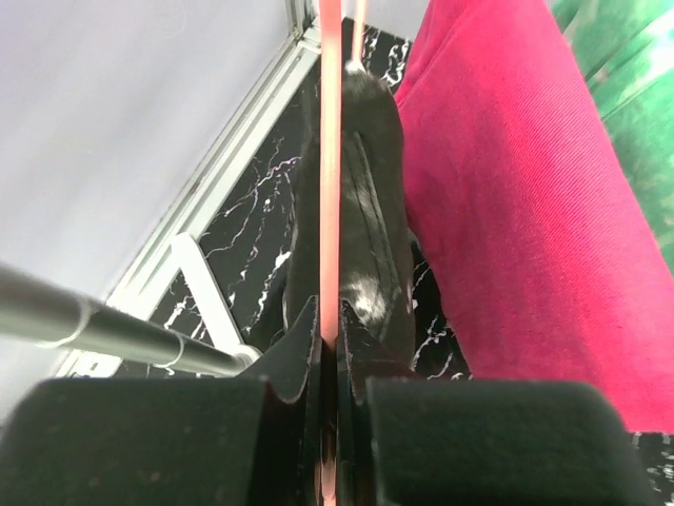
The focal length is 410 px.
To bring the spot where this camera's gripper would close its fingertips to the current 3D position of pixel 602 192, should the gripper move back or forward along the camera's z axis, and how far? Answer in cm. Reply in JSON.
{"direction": "forward", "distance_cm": 3.5}

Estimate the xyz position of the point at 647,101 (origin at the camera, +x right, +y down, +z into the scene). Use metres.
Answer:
(0.169, -0.085, 0.222)

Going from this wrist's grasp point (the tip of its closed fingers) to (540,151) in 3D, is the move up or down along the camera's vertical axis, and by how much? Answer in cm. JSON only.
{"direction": "up", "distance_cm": 7.0}

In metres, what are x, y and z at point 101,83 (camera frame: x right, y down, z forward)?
(-0.234, -0.171, 0.401)

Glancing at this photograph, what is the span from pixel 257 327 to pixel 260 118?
0.312m

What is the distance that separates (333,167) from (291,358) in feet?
0.165

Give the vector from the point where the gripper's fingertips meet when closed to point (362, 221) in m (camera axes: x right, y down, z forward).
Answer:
(0.012, -0.033, 0.016)

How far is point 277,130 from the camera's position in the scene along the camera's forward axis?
0.597 m

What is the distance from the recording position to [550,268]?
21.5cm

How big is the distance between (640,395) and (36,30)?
1.572 ft

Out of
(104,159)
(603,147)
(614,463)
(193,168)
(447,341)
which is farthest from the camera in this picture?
(193,168)

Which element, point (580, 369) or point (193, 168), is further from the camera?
point (193, 168)

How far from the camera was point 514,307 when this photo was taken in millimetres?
259

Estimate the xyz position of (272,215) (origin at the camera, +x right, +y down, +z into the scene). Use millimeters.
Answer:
(-90, -56, 555)

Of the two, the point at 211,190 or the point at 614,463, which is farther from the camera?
the point at 211,190

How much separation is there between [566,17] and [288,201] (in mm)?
375

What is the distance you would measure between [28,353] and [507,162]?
54.2cm

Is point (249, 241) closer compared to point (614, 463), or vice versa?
point (614, 463)

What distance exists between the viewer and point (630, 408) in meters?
0.203

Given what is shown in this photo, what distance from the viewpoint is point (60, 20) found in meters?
0.340

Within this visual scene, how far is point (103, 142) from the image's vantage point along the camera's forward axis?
0.435m

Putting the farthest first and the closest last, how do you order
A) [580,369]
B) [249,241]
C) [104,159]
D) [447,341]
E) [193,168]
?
1. [193,168]
2. [249,241]
3. [447,341]
4. [104,159]
5. [580,369]

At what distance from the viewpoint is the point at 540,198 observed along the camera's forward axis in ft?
0.670

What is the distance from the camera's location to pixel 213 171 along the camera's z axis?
59.2 centimetres

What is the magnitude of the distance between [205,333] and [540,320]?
392 mm

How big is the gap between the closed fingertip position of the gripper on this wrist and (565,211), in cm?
12.6

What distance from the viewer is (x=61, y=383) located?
3.4cm
